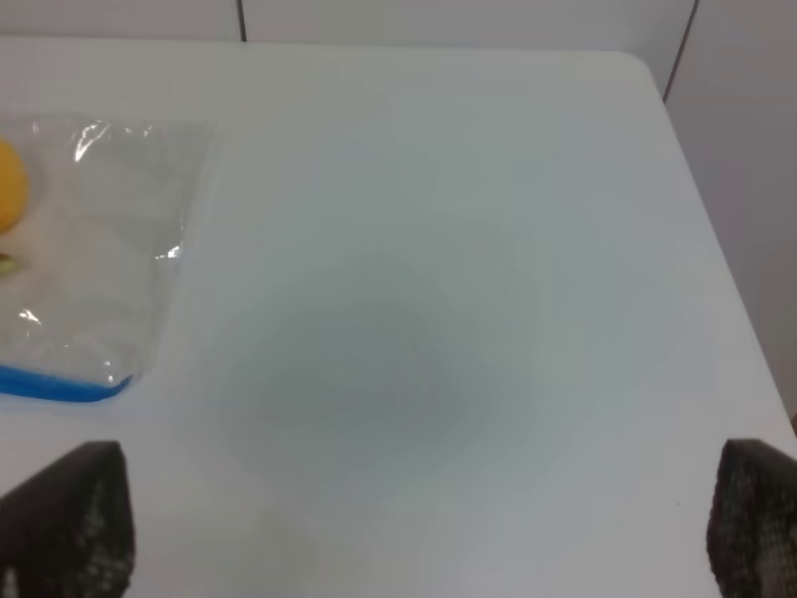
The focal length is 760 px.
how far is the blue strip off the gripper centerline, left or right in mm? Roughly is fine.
left by 202

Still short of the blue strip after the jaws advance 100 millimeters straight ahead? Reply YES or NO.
YES

